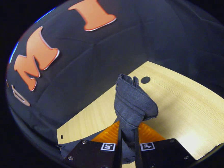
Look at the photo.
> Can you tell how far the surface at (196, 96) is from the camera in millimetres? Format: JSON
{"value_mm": 187}
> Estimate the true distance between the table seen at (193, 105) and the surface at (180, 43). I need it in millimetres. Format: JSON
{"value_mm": 503}
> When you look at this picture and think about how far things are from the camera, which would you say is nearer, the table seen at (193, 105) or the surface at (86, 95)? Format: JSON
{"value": "table seen at (193, 105)"}
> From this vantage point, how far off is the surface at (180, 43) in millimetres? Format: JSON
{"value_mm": 369}
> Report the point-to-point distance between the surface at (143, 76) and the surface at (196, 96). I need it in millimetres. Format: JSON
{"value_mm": 313}
